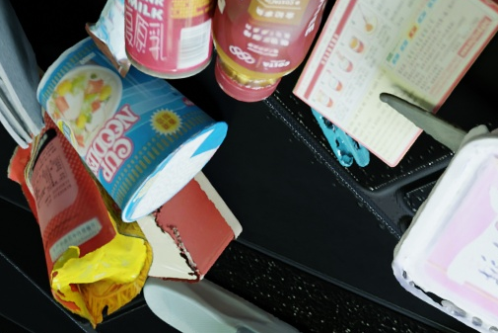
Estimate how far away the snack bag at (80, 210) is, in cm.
71.5
